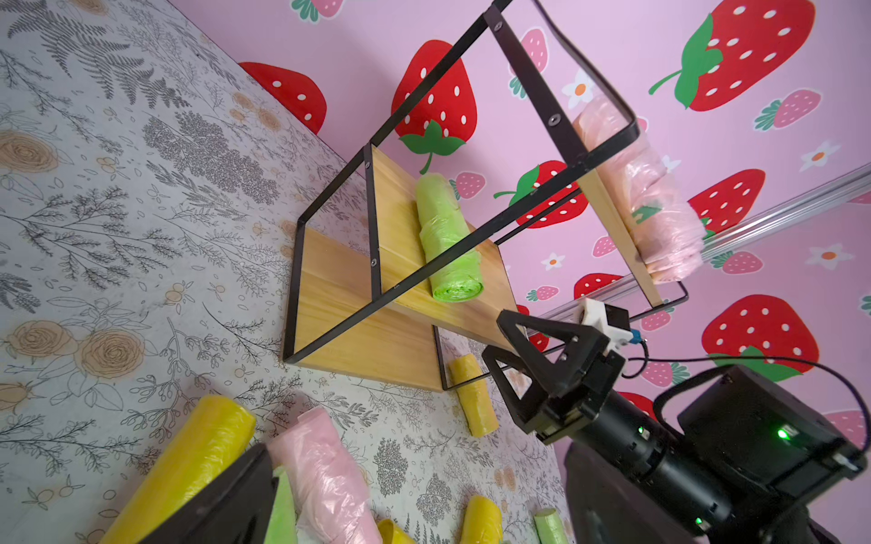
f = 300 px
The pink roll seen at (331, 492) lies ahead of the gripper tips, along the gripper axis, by 104 millimetres.
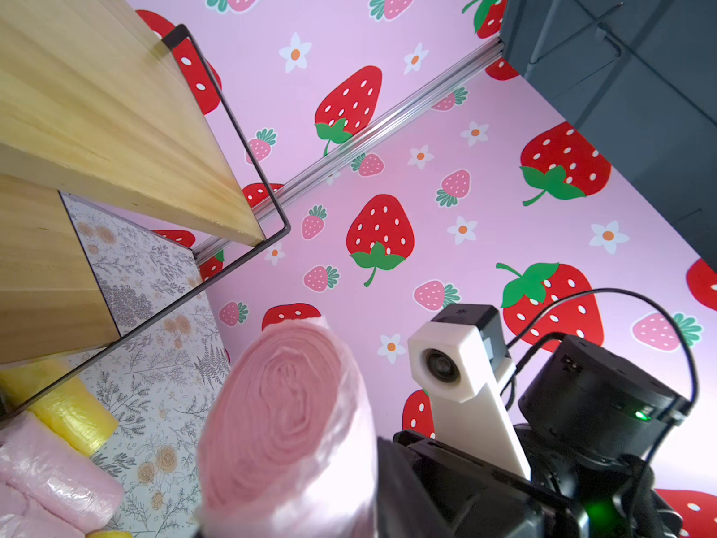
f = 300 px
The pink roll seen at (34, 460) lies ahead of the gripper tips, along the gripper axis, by 141 millimetres.
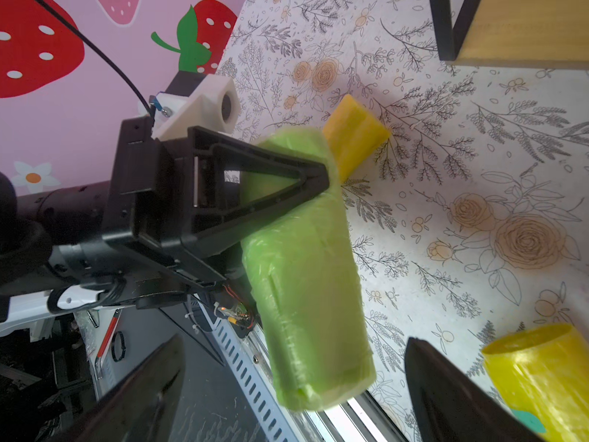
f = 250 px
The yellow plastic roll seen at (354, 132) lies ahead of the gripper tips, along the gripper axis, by 181 millimetres.
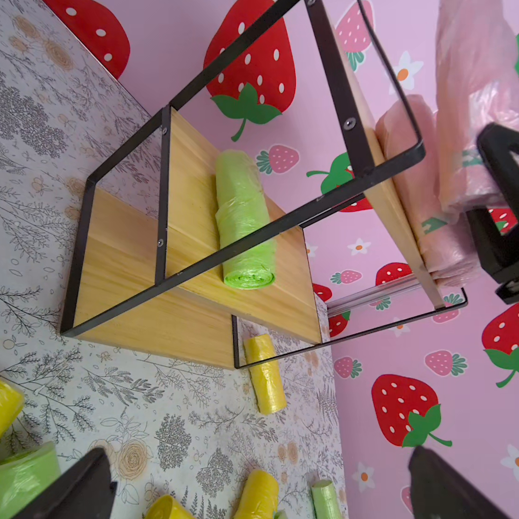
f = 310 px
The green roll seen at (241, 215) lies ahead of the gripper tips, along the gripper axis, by 241 millimetres.
